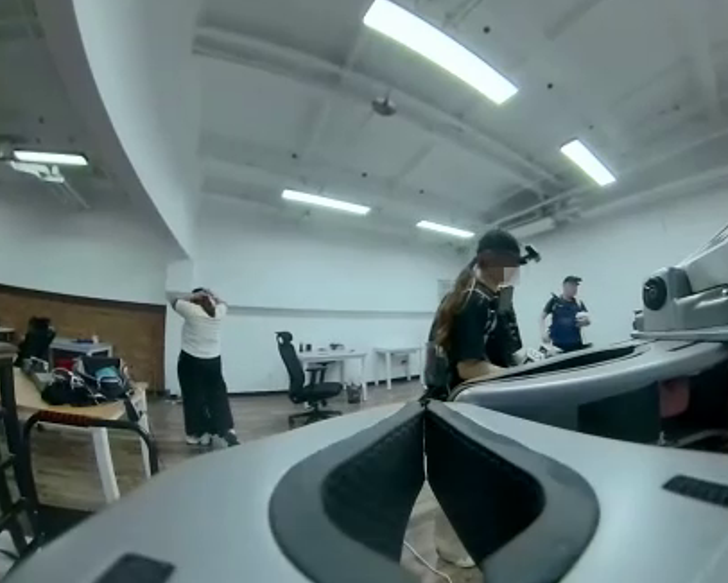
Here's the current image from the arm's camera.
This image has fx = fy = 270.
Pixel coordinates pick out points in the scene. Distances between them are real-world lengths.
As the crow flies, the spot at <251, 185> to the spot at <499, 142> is 12.5 feet.
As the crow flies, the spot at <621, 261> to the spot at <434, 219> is 10.6 feet.
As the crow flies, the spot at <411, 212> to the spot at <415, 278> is 5.2 feet.
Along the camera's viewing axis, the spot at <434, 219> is 15.1 feet out.
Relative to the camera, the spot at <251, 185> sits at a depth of 13.9 feet.
